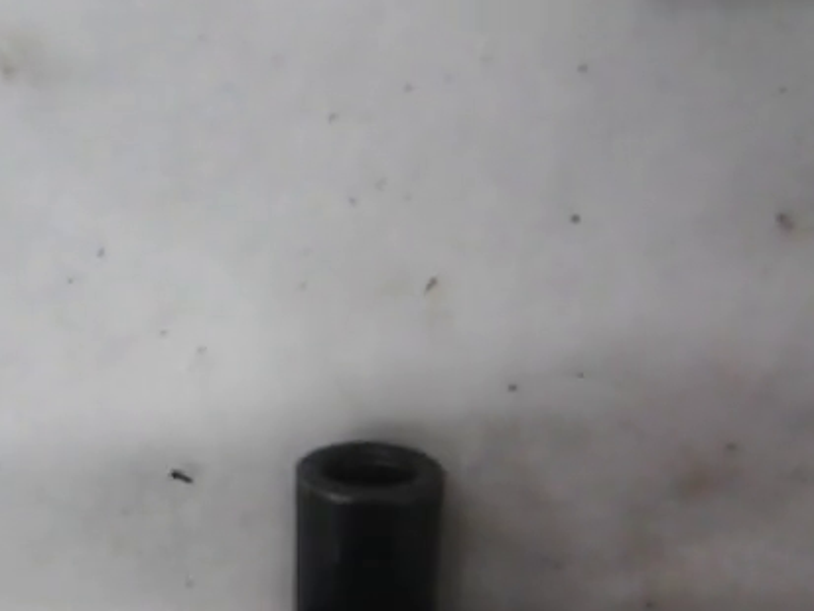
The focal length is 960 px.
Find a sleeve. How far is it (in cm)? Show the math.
Position in the image: (367, 523)
Edge pixels: (296, 593), (436, 593)
Span in the image = 436 - 296 = 140 px
Physical span ≈ 1.7 cm
Depth = focal length * physical span / span in the image = 960 * 1.7 / 140 = 11.7 cm
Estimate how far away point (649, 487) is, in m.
0.123
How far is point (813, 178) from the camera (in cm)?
11.0
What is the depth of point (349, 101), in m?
0.114
